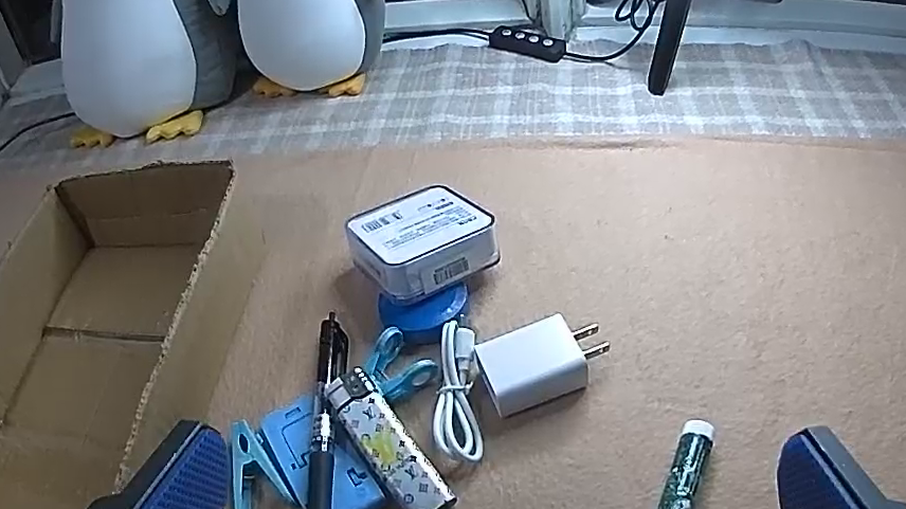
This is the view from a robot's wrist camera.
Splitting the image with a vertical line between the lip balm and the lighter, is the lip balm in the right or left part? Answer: Right
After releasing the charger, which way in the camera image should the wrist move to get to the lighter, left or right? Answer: Left
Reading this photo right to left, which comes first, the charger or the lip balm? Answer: The lip balm
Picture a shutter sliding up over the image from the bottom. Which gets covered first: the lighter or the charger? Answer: The lighter
